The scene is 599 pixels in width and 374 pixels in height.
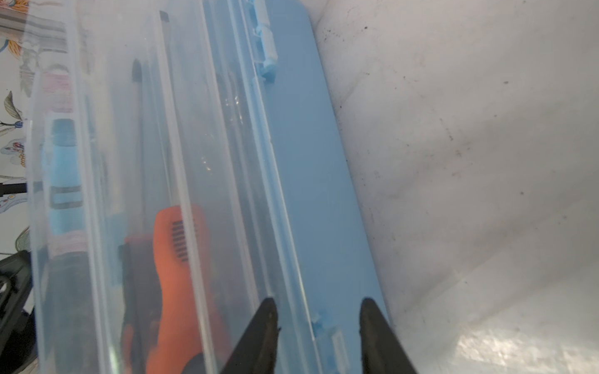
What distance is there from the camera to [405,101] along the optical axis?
0.142 m

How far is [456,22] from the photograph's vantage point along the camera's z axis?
0.121 m

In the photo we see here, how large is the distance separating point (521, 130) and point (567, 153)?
0.017m

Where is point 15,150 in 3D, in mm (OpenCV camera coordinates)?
(-586, -75, 612)

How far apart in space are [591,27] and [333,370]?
0.153 metres

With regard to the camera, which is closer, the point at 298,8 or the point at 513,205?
the point at 513,205

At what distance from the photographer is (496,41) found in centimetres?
11.2

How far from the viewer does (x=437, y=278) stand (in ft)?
0.468

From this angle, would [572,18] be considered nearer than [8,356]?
Yes

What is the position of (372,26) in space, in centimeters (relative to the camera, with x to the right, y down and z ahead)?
(4.2, -8.6, 14.9)

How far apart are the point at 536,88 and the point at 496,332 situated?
101 millimetres

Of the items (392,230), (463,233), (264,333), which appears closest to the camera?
(264,333)

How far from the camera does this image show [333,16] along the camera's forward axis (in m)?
0.165

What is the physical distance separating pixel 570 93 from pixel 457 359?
0.402ft

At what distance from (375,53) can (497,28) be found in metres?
0.058

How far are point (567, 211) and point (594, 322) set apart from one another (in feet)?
0.129

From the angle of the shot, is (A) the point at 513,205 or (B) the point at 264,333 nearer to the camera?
(B) the point at 264,333

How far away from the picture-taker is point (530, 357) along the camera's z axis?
0.394ft

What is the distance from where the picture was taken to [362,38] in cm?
15.4

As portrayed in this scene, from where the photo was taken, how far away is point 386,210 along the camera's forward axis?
6.18 inches

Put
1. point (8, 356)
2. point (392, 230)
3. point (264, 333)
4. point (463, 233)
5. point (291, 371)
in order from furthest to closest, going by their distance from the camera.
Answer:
point (8, 356), point (392, 230), point (463, 233), point (291, 371), point (264, 333)

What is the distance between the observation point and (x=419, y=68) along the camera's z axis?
0.444 feet

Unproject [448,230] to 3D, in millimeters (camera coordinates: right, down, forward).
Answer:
(74, 19, 136)
